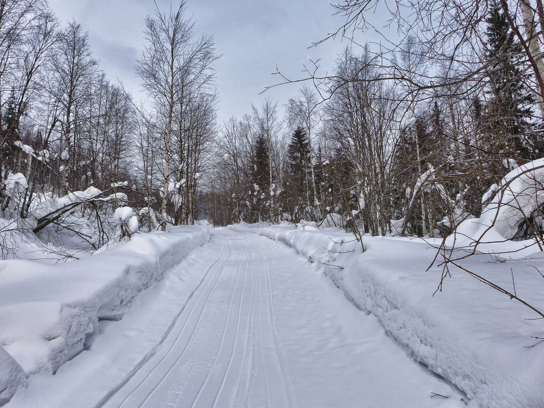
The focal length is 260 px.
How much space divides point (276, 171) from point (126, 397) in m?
20.7

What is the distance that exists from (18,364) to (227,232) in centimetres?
2072

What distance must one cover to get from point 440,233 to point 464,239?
635 cm

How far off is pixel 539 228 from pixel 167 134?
10.9 m

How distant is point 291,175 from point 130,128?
13798 mm

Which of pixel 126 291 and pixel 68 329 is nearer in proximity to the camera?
pixel 68 329

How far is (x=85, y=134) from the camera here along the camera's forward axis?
20959 mm

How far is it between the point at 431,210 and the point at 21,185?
9.08 meters

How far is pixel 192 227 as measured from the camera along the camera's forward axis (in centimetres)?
1345

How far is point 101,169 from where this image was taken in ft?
58.5

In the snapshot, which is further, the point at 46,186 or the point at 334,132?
the point at 334,132

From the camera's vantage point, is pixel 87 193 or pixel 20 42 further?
pixel 20 42

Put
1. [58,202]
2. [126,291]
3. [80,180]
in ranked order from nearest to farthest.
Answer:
[126,291] < [58,202] < [80,180]

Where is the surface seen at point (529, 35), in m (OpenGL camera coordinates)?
(1.78, 1.16, -1.88)

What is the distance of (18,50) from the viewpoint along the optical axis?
343 inches

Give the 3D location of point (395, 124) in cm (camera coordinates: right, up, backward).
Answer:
(108, 70, -237)

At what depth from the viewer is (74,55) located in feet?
50.0

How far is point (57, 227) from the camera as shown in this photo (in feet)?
23.9

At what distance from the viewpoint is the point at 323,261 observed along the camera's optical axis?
6.23m

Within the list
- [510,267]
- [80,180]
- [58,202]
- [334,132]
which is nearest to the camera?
[510,267]

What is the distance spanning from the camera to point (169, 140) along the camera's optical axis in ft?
34.4

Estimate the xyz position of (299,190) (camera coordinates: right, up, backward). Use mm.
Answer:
(1951, 987, -18856)

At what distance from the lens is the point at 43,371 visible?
7.06ft
